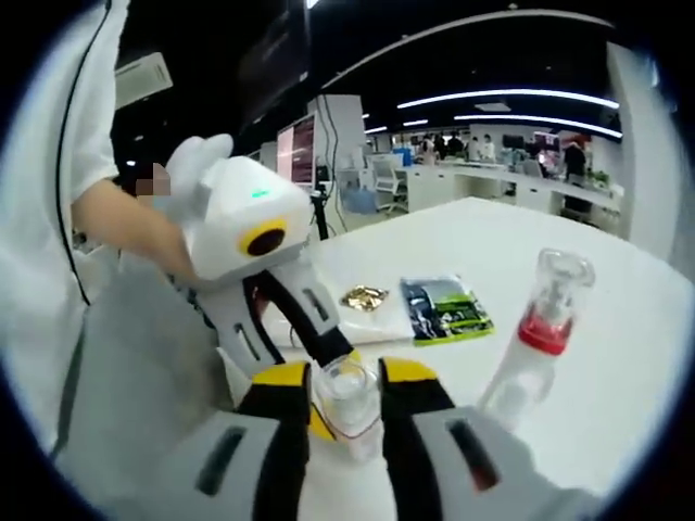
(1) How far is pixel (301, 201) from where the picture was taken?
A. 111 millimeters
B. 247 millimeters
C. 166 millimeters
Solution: A.
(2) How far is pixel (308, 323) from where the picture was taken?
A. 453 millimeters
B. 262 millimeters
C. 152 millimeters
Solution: C.
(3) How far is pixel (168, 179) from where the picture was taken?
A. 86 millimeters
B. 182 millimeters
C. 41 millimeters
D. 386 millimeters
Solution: A.
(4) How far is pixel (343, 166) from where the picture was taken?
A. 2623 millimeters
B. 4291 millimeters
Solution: B.
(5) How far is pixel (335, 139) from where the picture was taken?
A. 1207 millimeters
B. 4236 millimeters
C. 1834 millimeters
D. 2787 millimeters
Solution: B.
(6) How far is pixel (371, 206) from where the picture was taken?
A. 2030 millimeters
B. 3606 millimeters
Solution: B.
